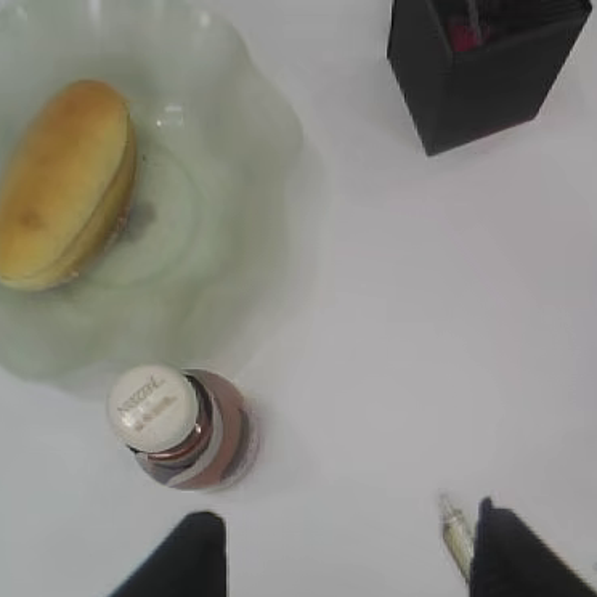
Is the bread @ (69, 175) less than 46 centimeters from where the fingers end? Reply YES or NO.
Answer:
YES
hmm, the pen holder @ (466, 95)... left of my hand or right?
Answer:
The lateral correction needed for the pen holder @ (466, 95) is to the right.
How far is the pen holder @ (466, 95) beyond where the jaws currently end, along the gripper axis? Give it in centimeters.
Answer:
In the pointing direction, the distance still to close between the jaws and the pen holder @ (466, 95) is 34.0 centimeters.
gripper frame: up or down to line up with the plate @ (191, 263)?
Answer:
For pointing at the plate @ (191, 263), the required vertical shift in gripper coordinates is down.
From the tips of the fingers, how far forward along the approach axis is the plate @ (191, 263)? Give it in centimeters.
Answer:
Along where the gripper points, the separation between its tips and the plate @ (191, 263) is 35.2 centimeters.
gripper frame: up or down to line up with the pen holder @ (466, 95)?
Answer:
For pointing at the pen holder @ (466, 95), the required vertical shift in gripper coordinates is up.
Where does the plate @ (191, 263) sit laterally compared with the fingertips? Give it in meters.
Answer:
The side-to-side move that centers the gripper on the plate @ (191, 263) is 0.090 meters to the left.
